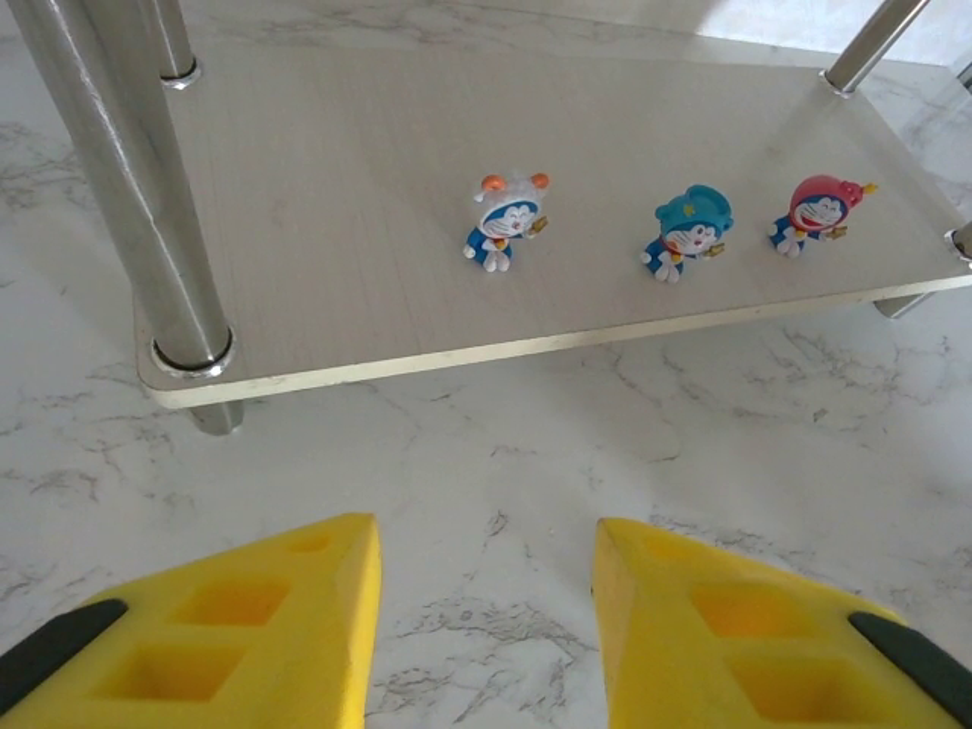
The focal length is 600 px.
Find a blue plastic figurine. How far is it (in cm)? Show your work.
Location: (696, 219)
Endpoints: (642, 261), (730, 204)
Size in the image = sqrt((730 - 642)**2 + (261 - 204)**2) = 105 px
Real size ~ 4.8 cm
Depth = focal length * real size / size in the image = 600 * 4.8 / 105 = 27.4 cm
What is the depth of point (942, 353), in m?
0.430
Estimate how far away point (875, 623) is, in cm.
6.1
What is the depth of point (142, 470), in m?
0.261
